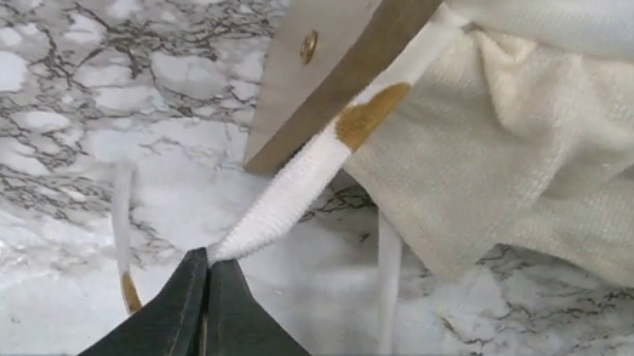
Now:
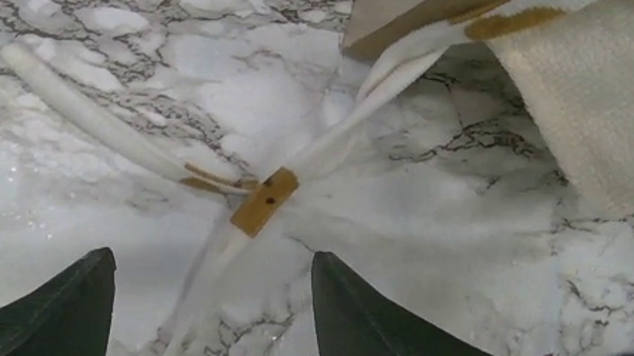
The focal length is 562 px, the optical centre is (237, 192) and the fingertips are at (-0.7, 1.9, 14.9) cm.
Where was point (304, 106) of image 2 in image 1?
[200, 181]
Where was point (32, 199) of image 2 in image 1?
out of view
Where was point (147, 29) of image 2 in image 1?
[69, 126]
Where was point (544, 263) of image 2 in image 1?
[418, 303]
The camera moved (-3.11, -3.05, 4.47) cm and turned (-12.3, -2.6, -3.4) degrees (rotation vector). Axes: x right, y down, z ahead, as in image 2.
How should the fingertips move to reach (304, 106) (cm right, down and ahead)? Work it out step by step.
In image 1: (200, 181)
Lens distortion: small
Corrected for the turn = (200, 181) rotated by (12.3, 2.6, 3.4) degrees = (229, 57)
Parallax in x = 229 − 304 = -75 px
Pixels from centre = 229 − 237 = -8 px
Depth = (focal length × move right − pixels from centre × move ahead) ÷ parallax = (562 × (-3.11) − (-8) × 4.47) ÷ (-75) = (-1747.82 − (-35.76)) ÷ (-75) = -1712.06 ÷ (-75) = 22.8 cm
Right of the camera = (x − centre x) × depth ÷ focal length = (304 − 237) × 22.8 ÷ 562 = 2.7 cm
Down from the camera = (y − centre y) × depth ÷ focal length = (106 − 192) × 22.8 ÷ 562 = -3.5 cm
From the fingertips = (right, down, depth) − fingertips = (2.7, -3.5, 22.8) − (-0.7, 1.9, 14.9) = (3.4, -5.4, 7.9) cm
If I closed now, would that point be between the fingertips? no
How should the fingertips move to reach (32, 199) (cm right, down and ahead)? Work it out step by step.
In image 1: out of view, so can't triangulate
Estimated depth ≈ 21.3 cm
Right of the camera = (x − centre x) × depth ÷ focal length = (32 − 237) × 21.3 ÷ 562 = -7.8 cm
Down from the camera = (y − centre y) × depth ÷ focal length = (199 − 192) × 21.3 ÷ 562 = 0.3 cm
From the fingertips = (right, down, depth) − fingertips = (-7.8, 0.3, 21.3) − (-0.7, 1.9, 14.9) = (-7.1, -1.6, 6.4) cm
If I closed now, would that point be between the fingertips? no
